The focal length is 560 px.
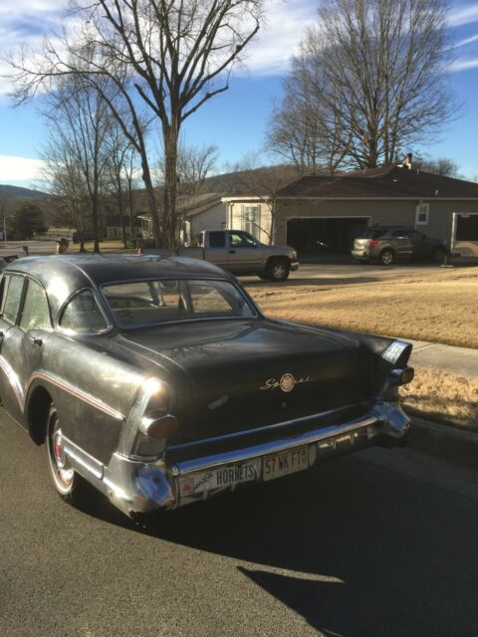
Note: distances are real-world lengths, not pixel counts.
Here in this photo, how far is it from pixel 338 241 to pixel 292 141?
47.2 ft

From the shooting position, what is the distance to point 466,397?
5312 mm

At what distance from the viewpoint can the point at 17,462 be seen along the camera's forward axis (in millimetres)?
4344

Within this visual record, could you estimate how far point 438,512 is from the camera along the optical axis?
355 cm

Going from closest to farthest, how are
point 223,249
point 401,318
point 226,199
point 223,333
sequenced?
point 223,333 < point 401,318 < point 223,249 < point 226,199

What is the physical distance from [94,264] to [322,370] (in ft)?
6.33

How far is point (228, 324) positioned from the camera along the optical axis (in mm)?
4129

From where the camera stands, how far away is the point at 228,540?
10.7 ft

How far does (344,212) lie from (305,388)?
93.0 feet

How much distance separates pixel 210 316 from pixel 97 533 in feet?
5.77

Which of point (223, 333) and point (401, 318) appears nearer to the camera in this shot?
point (223, 333)

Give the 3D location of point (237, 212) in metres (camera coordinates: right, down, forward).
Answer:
(-0.09, -6.19, 32.41)

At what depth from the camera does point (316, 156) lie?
145ft

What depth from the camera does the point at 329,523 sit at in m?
3.46

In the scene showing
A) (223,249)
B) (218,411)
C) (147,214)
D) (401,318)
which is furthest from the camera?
(147,214)

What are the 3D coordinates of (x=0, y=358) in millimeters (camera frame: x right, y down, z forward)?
(-1977, 334, 4605)

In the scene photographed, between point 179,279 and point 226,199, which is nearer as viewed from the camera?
point 179,279

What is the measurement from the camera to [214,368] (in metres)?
3.02

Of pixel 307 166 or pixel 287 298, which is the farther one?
pixel 307 166

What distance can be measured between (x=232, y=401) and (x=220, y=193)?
5489cm

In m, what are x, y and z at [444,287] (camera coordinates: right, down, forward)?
(4.94, -0.75, 13.36)

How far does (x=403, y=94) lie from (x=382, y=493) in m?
40.8

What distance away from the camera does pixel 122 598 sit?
2.70 metres
